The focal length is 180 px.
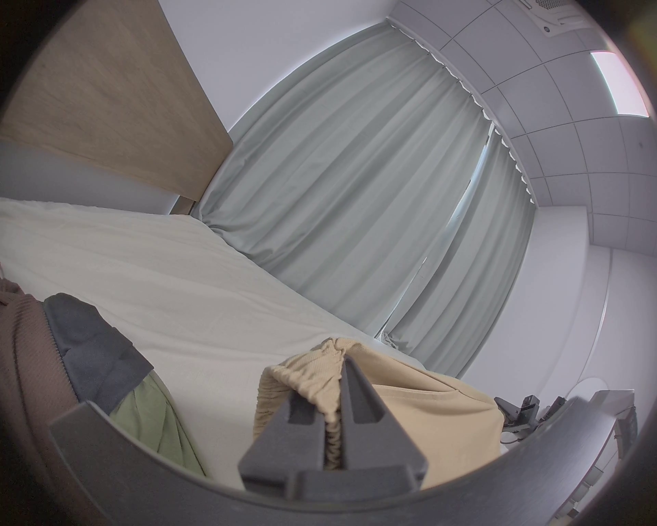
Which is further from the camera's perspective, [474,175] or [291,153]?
[474,175]

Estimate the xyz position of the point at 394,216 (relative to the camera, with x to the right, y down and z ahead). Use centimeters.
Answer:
(42.4, -30.2, 108.1)

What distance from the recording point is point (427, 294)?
48.27 inches

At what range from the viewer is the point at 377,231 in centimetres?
107.5

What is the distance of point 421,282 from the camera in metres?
1.209

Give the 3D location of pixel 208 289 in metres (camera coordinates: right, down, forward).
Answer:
(-0.310, 0.067, 0.404)

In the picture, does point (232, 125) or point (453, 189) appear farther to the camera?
point (453, 189)

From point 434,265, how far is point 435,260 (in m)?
0.038

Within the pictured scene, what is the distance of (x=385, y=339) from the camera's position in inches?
48.64

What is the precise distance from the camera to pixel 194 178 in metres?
0.688

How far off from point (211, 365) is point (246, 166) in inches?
39.12

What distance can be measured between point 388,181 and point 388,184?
0.93 inches

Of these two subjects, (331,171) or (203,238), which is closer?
(203,238)

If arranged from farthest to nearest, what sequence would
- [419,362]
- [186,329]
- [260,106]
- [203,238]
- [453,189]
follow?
[419,362], [453,189], [260,106], [203,238], [186,329]

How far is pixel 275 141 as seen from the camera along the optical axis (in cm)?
85.8

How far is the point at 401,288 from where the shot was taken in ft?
3.861

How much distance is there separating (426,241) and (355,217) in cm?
56.0

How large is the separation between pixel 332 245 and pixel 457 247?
99.3cm

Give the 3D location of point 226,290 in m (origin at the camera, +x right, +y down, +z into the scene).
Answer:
(-0.296, 0.078, 0.470)

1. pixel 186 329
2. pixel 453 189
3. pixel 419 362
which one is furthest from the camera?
pixel 419 362

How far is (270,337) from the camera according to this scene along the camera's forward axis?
0.416 meters

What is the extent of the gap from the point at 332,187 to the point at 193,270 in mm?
822

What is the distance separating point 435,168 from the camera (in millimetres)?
1110
